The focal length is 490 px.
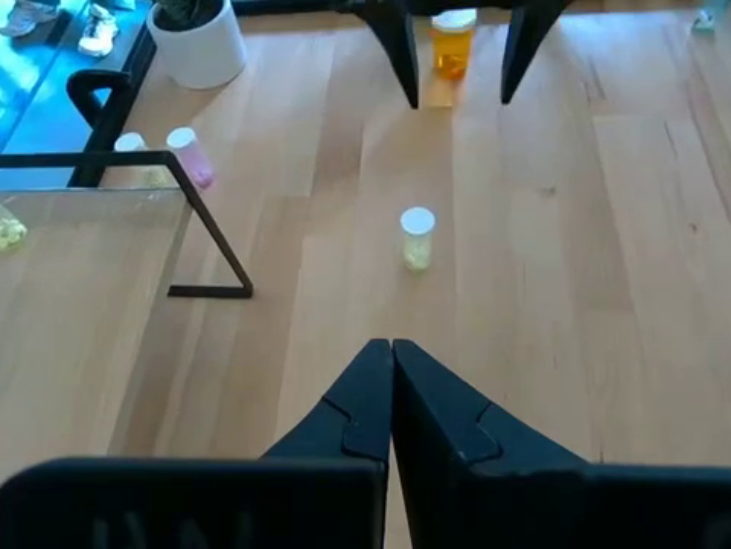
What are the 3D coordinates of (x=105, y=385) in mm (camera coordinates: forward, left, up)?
(254, 138, -59)

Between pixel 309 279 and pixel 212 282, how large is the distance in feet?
0.30

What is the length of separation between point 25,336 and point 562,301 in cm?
38.7

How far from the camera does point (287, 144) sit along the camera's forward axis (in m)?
0.54

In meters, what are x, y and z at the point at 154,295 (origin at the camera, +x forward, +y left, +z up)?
(0.280, 0.122, -0.012)

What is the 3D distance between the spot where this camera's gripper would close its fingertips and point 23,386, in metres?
0.24

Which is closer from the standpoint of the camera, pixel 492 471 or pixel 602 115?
pixel 492 471

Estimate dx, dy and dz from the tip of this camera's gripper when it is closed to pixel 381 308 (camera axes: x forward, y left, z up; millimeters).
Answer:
(317, -8, -10)

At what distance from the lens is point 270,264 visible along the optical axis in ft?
1.51

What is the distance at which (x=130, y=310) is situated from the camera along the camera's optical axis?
0.905ft

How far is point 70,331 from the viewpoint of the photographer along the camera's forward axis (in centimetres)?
27.2

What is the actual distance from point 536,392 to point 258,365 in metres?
0.22

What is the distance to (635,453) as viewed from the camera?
35.2cm

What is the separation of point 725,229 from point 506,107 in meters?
0.24

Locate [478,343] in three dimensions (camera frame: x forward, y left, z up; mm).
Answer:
(403, -91, -56)

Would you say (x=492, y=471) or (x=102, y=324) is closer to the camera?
(x=492, y=471)

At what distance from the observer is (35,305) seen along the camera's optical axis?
282mm

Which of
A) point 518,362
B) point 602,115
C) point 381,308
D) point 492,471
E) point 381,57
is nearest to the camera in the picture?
point 492,471

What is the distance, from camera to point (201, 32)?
54.5cm

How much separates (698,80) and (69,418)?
2.109 ft

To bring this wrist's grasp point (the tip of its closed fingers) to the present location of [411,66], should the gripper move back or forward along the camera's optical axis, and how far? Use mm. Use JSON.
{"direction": "forward", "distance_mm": 134}

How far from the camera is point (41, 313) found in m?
0.28

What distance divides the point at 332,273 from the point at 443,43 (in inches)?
11.40

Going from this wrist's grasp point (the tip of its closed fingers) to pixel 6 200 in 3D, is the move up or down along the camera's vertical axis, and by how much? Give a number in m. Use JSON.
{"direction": "up", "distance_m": 0.071}

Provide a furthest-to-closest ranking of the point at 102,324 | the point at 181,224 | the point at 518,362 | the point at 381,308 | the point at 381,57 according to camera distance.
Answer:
1. the point at 381,57
2. the point at 381,308
3. the point at 518,362
4. the point at 181,224
5. the point at 102,324

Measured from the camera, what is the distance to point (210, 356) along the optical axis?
417mm

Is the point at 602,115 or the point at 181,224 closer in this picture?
the point at 181,224
